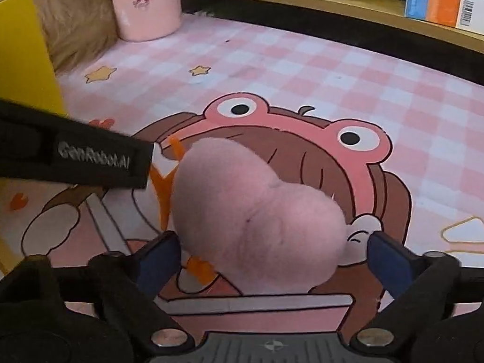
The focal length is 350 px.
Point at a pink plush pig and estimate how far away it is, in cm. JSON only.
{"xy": [272, 235], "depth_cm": 12.1}
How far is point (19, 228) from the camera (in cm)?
17.6
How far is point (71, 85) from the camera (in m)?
0.313
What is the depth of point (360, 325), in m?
0.139
